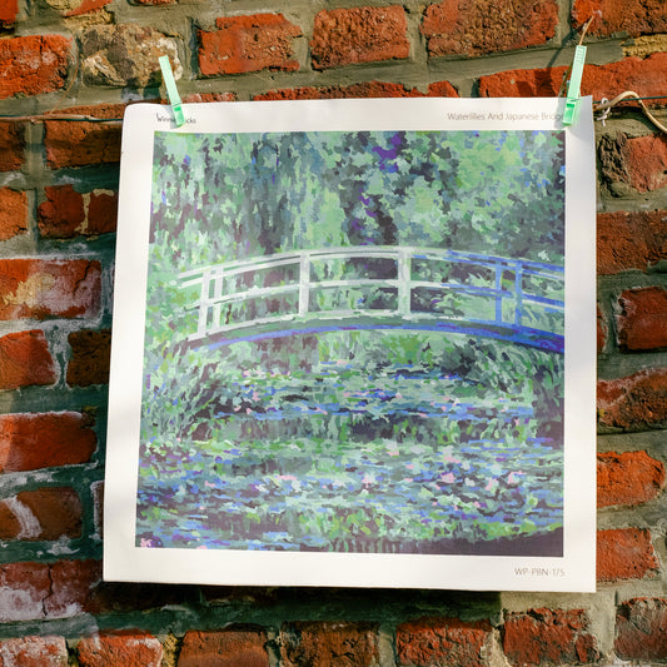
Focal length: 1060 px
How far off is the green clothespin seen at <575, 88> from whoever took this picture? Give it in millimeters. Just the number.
1038

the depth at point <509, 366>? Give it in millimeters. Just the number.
1026

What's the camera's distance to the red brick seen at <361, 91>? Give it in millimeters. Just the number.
1071

